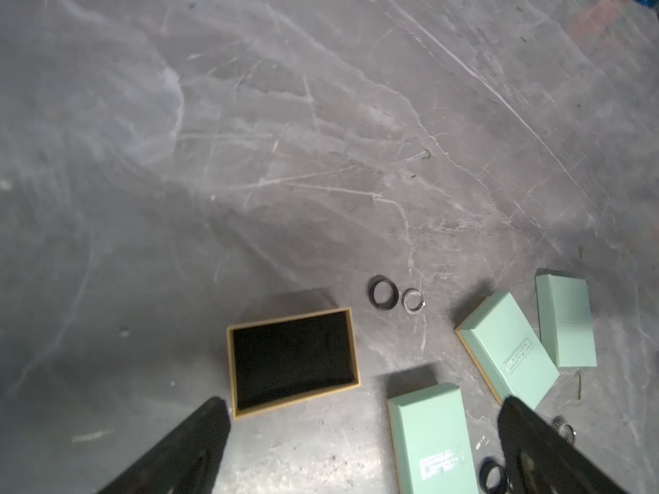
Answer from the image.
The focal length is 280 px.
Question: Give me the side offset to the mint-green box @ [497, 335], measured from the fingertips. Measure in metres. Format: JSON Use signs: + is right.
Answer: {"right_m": 0.101}

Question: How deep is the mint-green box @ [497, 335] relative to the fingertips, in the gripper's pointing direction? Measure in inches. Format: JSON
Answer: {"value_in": 4.2}

